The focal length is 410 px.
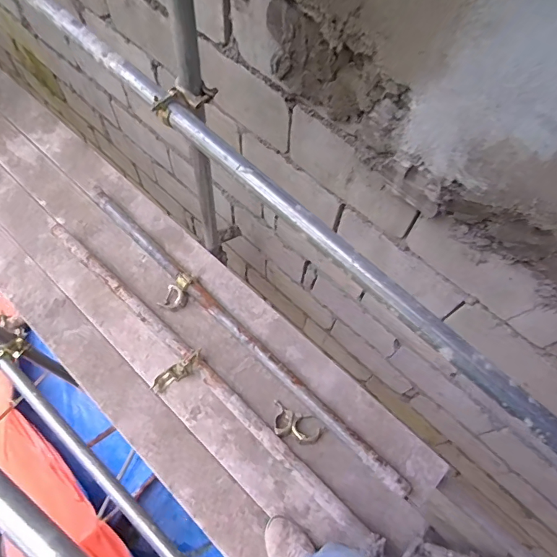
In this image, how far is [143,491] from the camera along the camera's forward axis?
7.671 feet

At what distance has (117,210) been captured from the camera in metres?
1.583

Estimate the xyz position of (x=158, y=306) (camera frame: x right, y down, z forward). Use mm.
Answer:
(-419, 98, 1428)

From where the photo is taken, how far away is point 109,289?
4.822 ft

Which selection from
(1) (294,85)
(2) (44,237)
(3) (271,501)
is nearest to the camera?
(1) (294,85)

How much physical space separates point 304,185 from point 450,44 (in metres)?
0.658

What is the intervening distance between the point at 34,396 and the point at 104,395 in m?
0.341

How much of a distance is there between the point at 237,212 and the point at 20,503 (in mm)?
1352

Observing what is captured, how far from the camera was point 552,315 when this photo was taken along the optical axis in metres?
0.875

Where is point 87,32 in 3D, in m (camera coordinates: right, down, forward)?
(-0.436, -0.561, 0.936)

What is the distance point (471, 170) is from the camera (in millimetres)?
714

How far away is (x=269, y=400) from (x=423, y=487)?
523 mm

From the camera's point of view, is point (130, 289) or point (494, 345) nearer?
point (494, 345)

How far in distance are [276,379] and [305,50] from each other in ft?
3.073

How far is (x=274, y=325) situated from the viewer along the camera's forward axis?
55.70 inches

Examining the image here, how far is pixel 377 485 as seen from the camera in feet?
4.064

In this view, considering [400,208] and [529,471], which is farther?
[529,471]

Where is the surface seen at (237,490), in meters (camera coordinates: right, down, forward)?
(-0.119, 0.622, 1.203)

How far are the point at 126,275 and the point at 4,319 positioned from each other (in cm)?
47.0

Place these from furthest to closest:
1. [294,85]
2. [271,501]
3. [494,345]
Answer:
1. [271,501]
2. [494,345]
3. [294,85]

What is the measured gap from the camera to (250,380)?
4.358 feet

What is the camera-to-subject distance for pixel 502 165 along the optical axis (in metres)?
0.662

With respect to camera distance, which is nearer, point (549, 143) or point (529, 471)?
point (549, 143)
